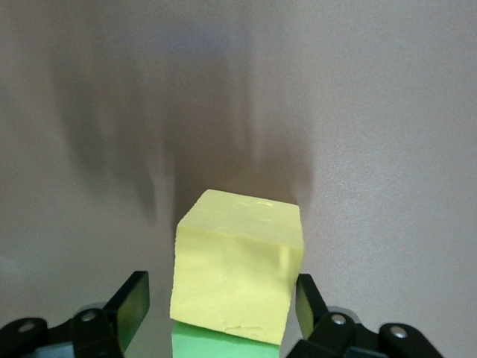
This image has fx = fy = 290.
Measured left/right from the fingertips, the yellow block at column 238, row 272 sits 0.9 cm right.
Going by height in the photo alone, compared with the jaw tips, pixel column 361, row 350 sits lower.
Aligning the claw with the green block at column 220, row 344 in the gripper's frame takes 0.0 cm left and 1.9 cm down.
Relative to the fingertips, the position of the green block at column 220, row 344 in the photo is lower.
